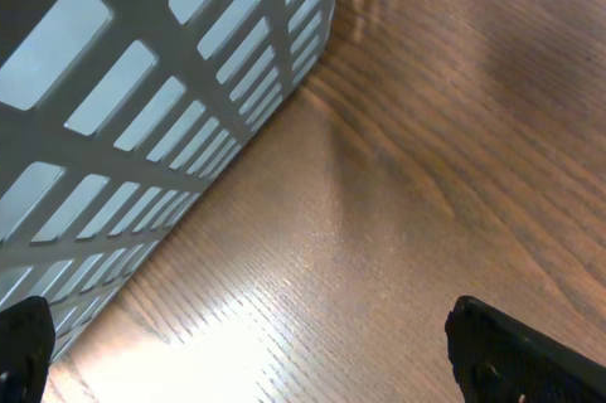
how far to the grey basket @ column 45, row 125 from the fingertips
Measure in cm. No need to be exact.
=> 6 cm.
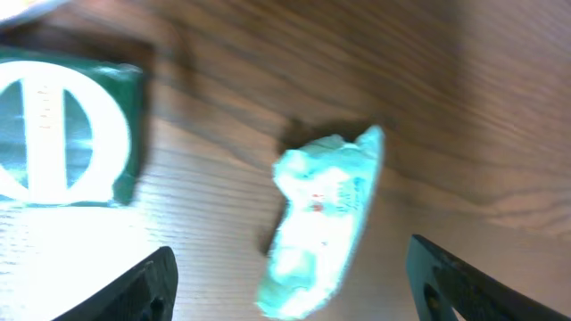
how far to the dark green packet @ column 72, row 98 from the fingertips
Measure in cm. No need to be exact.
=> 10 cm.
